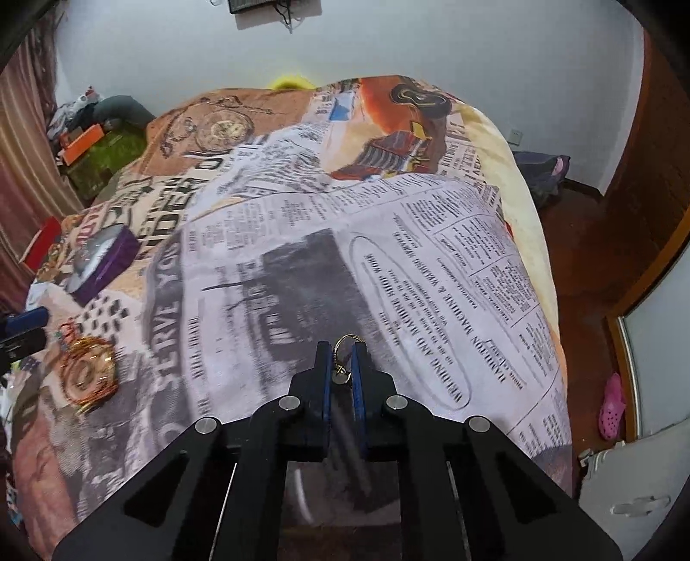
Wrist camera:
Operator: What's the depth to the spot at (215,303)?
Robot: I'd estimate 15.3 centimeters.
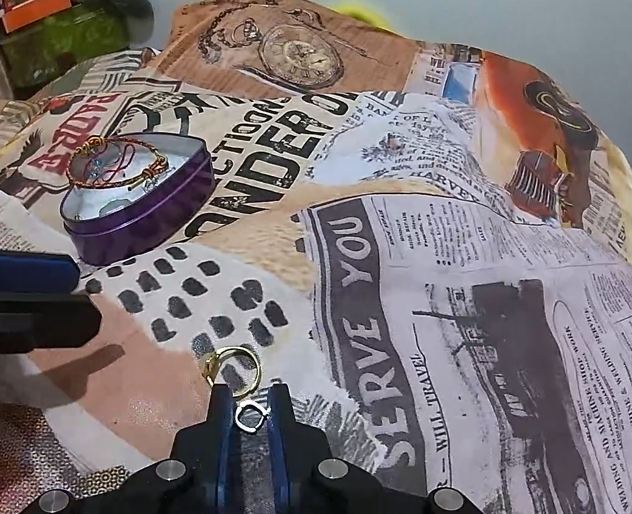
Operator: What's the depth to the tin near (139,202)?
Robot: I'd estimate 18.3 centimeters.
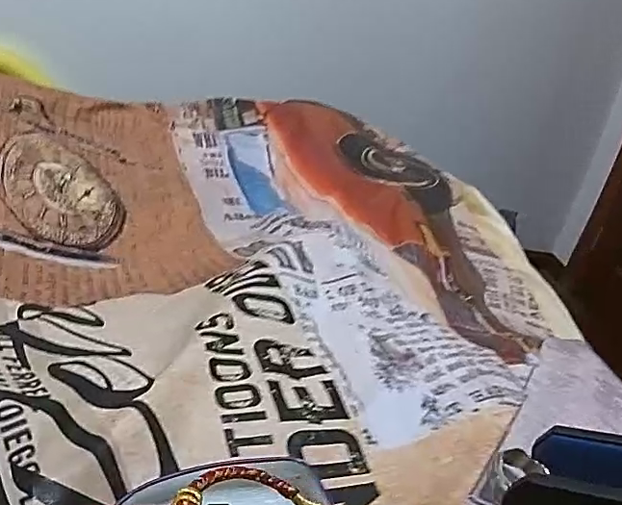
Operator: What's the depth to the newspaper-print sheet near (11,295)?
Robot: I'd estimate 39.2 centimeters.
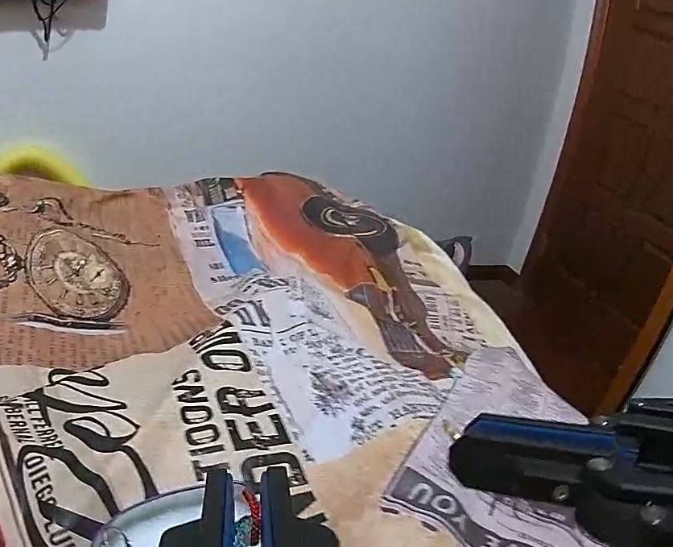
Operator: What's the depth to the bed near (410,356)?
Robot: I'd estimate 49.6 centimeters.
